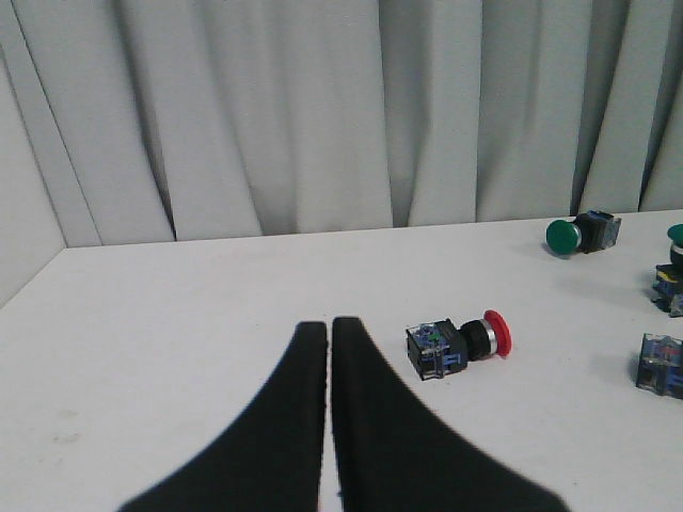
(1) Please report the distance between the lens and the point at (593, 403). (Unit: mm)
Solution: 382
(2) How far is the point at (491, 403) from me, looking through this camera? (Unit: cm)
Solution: 39.3
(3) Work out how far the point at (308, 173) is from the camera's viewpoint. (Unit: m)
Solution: 0.612
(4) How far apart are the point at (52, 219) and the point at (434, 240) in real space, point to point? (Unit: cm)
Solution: 46.6
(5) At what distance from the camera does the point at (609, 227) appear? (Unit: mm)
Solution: 559
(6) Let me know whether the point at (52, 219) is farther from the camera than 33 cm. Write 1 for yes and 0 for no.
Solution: 1
